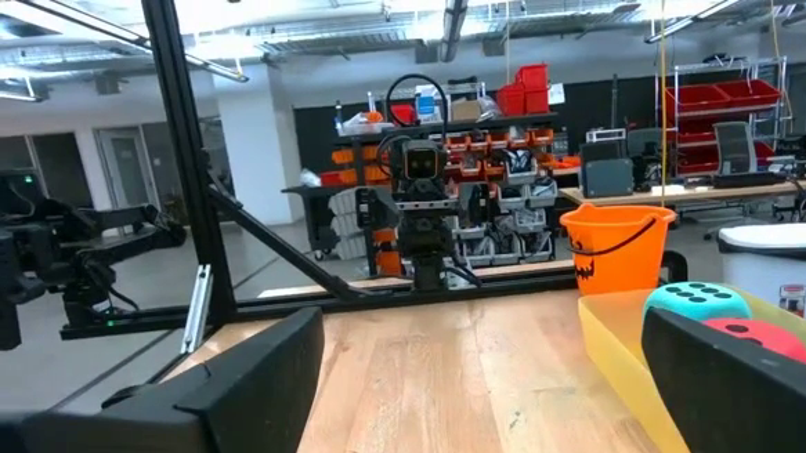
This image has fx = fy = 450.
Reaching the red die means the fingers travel 26 cm to the right, 14 cm down and 23 cm forward.
